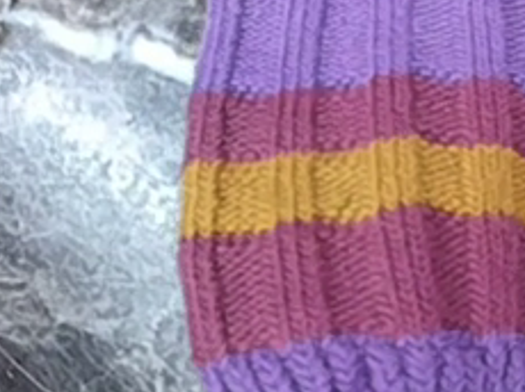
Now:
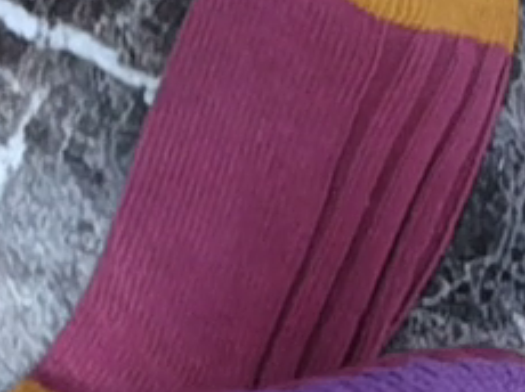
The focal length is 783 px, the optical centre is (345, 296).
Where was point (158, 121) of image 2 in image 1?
out of view
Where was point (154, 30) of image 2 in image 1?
out of view
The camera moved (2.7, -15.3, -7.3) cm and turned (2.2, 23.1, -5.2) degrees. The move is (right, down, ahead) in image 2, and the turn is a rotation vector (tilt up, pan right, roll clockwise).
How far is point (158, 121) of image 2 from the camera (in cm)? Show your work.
In image 1: out of view, so can't triangulate
Estimated depth ~ 16.8 cm
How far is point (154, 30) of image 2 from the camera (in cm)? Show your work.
In image 1: out of view, so can't triangulate
Estimated depth ~ 16.7 cm
